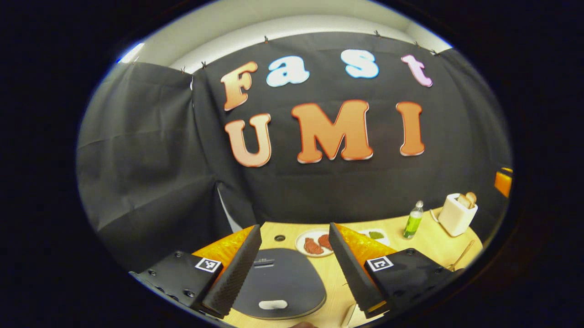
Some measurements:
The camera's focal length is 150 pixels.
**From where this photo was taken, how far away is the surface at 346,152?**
roughly 25.5 inches

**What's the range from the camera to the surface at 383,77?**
roughly 19.6 inches

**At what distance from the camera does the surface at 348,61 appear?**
roughly 21.0 inches

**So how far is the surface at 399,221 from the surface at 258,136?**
roughly 38.5 inches

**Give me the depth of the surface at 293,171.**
roughly 30.3 inches

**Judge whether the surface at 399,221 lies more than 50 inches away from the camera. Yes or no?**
no

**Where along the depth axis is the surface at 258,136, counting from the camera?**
roughly 31.0 inches

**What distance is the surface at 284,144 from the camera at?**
roughly 29.3 inches

